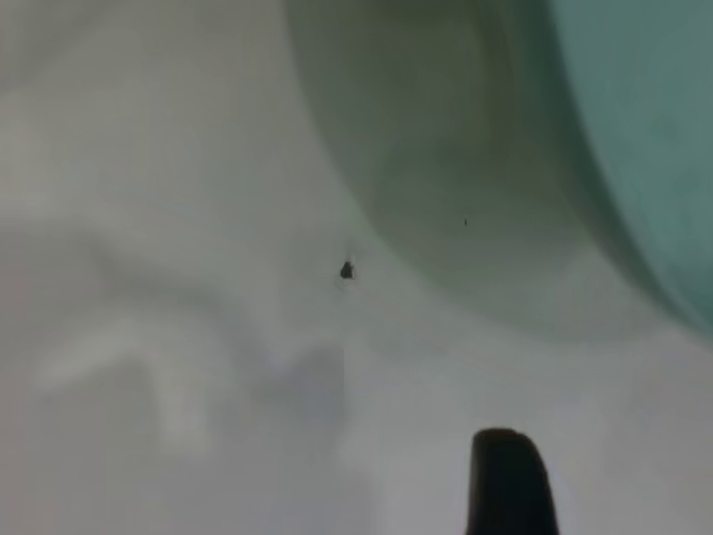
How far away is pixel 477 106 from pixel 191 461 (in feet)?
0.43

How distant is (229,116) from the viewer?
267 mm

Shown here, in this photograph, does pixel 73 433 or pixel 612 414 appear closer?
pixel 73 433

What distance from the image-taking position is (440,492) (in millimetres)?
287

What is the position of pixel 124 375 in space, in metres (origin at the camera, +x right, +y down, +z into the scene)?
(-0.057, 0.027, 0.252)

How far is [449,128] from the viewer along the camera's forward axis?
29.5 centimetres

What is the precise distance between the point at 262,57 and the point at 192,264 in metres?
0.06

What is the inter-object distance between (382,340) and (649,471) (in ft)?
0.33

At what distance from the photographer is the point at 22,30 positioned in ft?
0.81

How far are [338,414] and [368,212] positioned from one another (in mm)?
56

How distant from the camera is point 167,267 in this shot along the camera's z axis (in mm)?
258

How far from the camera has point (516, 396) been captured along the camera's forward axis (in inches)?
11.78

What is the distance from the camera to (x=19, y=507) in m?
0.24

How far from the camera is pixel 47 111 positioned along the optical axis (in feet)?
0.81

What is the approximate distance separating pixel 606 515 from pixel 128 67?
0.629 feet

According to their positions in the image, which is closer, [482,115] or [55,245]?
[55,245]

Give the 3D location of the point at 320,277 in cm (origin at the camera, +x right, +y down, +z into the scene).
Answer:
(-1.0, 0.3, 27.5)

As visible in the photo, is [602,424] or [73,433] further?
[602,424]

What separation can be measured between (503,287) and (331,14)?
0.09 metres

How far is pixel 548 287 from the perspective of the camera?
0.31 m

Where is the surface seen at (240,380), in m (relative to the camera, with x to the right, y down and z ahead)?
(-0.030, 0.029, 0.264)
